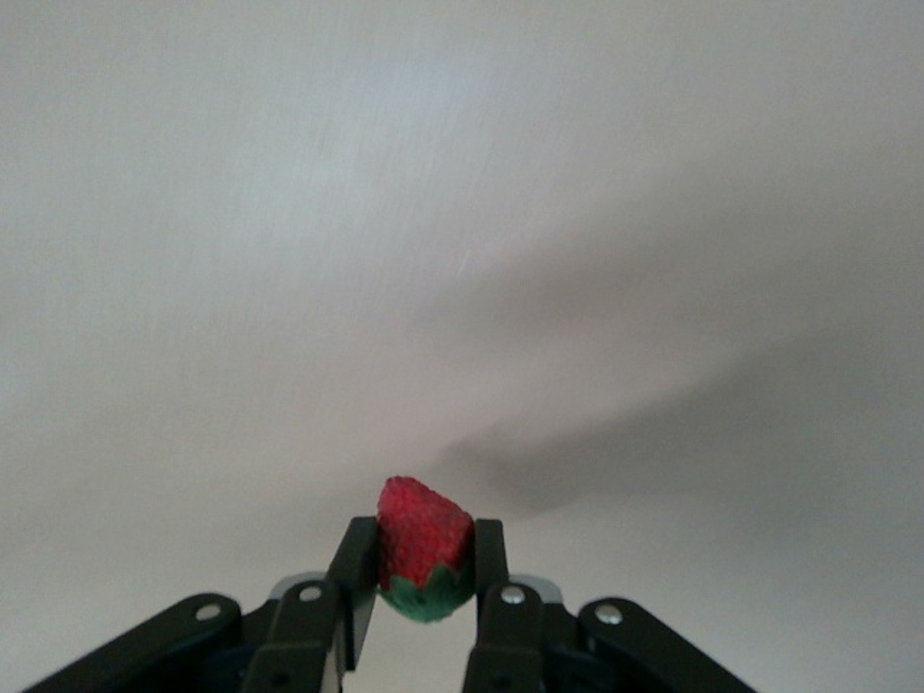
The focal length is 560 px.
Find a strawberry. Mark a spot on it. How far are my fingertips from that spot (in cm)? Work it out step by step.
Where the fingertips would meet: at (428, 552), depth ~ 16.4 cm
Strawberry: at (425, 530), depth ~ 15.0 cm
Forward = object depth - fingertip depth = 15.0 - 16.4 = -1.4 cm
Right of the fingertips ~ 0.0 cm
Down from the fingertips ~ -1.1 cm
Distance = sqrt(forward**2 + right**2 + down**2) = sqrt((-1.4)**2 + 0.0**2 + (-1.1)**2) = 1.8 cm
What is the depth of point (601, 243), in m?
0.189
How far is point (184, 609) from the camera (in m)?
0.107
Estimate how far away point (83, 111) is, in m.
0.201
